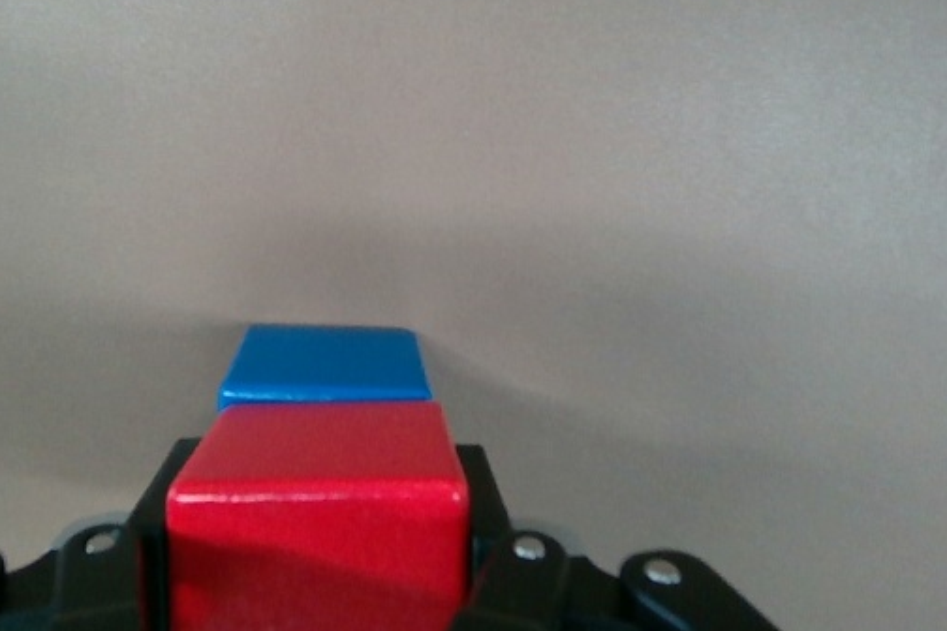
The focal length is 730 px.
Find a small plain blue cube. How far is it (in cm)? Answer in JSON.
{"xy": [326, 367], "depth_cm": 18.3}
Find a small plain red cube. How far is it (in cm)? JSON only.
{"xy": [314, 543], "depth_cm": 12.5}
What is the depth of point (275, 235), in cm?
20.5
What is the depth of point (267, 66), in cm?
19.9
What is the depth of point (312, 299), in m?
0.21
